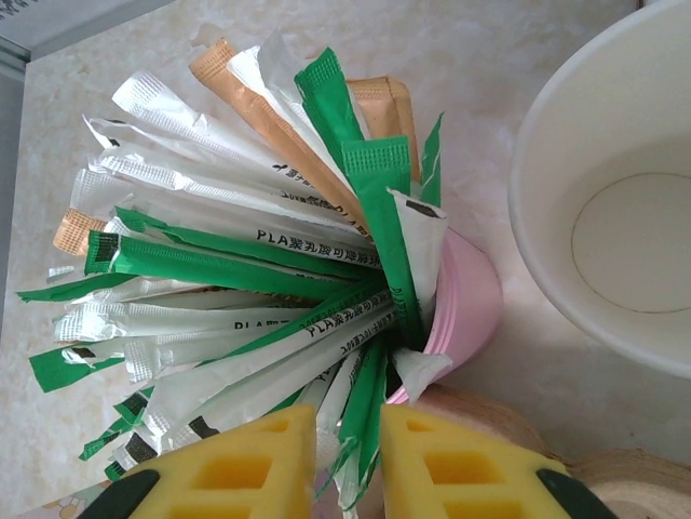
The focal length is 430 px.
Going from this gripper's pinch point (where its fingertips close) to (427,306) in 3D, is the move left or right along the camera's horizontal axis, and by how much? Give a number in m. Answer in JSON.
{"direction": "right", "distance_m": 0.029}

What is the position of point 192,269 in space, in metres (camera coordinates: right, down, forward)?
(-0.052, 0.002, 0.144)

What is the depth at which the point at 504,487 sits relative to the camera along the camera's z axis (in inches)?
2.34

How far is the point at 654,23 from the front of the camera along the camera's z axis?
101 mm

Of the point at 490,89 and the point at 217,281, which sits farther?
the point at 490,89

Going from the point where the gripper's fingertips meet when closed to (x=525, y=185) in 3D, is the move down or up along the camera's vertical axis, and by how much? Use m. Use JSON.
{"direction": "up", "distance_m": 0.055}

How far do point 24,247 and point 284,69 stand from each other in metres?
0.63

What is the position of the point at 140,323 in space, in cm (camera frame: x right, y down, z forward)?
(-7.3, 2.1, 15.0)

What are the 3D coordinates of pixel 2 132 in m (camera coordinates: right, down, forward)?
(-0.531, -0.203, 0.650)

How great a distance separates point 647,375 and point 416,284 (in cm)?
19.6

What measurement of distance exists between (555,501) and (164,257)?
0.12 meters

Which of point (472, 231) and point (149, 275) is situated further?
point (472, 231)

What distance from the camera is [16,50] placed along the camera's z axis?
64.0cm

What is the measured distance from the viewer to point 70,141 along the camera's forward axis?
0.55 m

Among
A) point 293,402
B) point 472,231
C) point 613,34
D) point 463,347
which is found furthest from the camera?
point 472,231

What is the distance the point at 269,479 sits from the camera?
62 mm

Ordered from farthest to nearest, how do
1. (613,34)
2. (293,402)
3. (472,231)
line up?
(472,231) → (293,402) → (613,34)

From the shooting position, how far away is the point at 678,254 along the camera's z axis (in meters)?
0.18

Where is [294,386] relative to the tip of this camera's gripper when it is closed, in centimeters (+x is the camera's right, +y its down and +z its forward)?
(-1.9, 0.8, 5.5)

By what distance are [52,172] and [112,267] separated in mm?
554

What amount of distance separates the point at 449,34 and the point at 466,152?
96mm

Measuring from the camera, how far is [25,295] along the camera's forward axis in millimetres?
137

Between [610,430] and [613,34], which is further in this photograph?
[610,430]

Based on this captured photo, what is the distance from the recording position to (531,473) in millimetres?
62

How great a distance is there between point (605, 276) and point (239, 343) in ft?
0.54

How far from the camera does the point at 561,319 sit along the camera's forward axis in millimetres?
270

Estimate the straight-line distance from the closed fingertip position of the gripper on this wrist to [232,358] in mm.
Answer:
60
